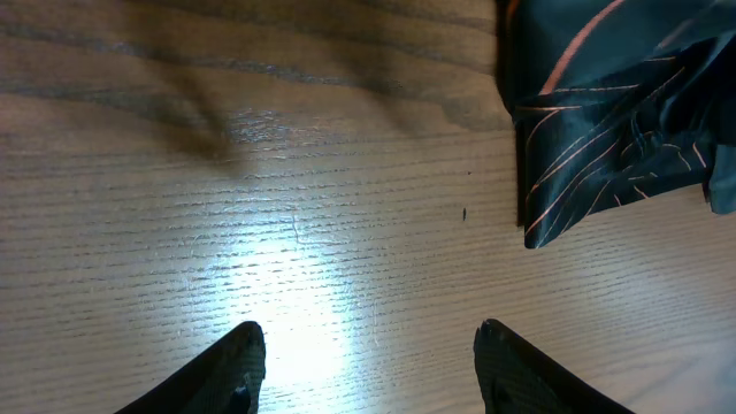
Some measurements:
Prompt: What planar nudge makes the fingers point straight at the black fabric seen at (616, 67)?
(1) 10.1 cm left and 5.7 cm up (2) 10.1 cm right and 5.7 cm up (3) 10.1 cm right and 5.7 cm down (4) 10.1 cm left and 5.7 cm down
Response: 2

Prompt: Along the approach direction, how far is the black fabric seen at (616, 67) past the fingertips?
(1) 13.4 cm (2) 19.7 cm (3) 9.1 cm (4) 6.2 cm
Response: 3

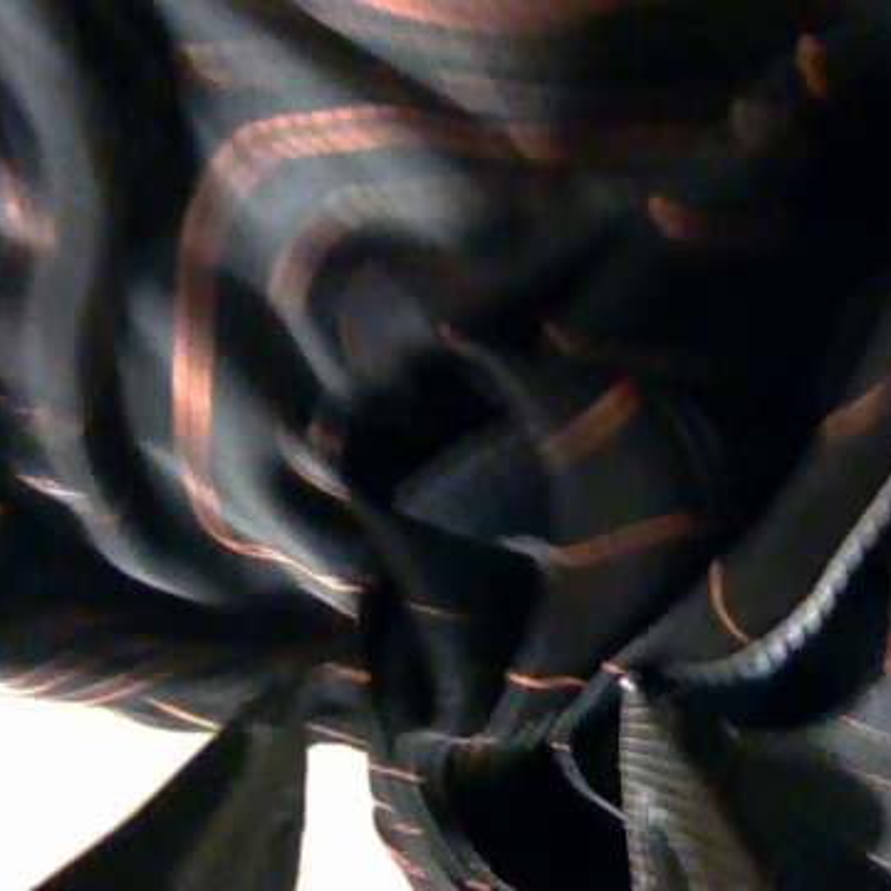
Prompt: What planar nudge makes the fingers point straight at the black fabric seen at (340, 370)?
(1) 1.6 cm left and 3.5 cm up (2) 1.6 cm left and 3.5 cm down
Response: 1

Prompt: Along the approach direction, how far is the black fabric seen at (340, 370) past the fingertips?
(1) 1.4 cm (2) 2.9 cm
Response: 2

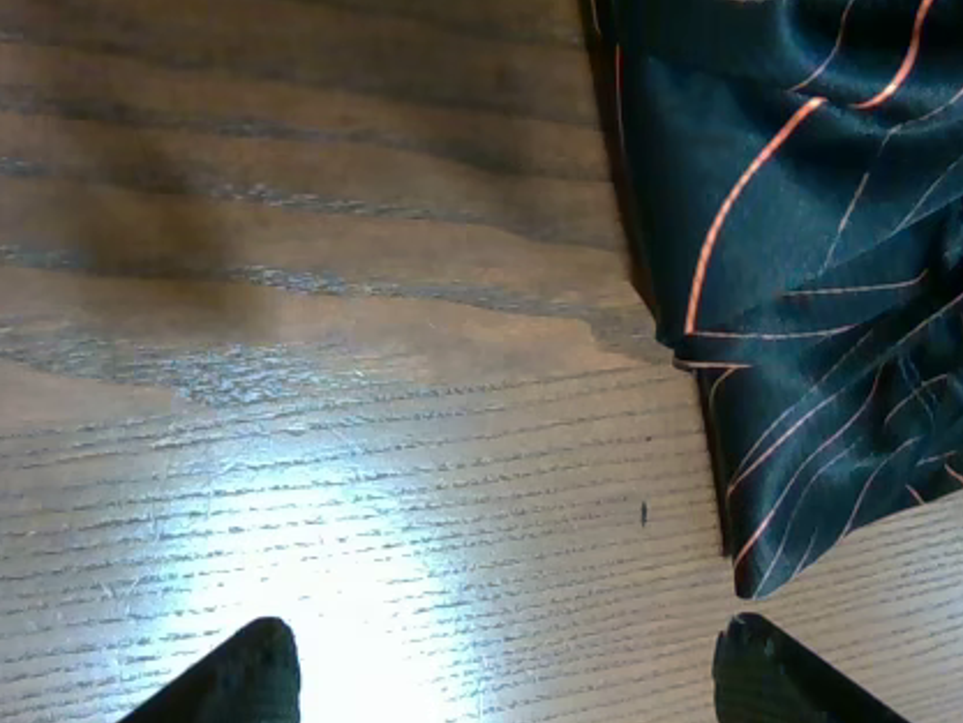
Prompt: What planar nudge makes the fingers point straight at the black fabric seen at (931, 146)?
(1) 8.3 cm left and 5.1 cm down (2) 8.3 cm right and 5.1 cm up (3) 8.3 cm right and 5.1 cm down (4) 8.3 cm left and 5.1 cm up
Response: 2

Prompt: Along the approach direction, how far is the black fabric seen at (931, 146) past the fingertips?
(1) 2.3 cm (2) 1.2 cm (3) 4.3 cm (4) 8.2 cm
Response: 4

